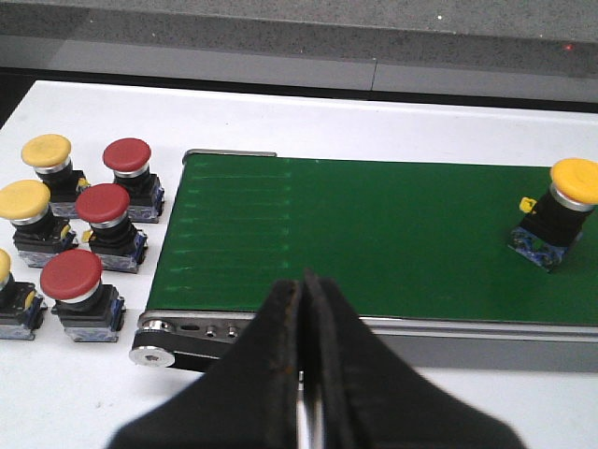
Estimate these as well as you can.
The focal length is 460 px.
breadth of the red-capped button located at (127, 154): 0.036 m
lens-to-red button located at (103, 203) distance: 0.339 m
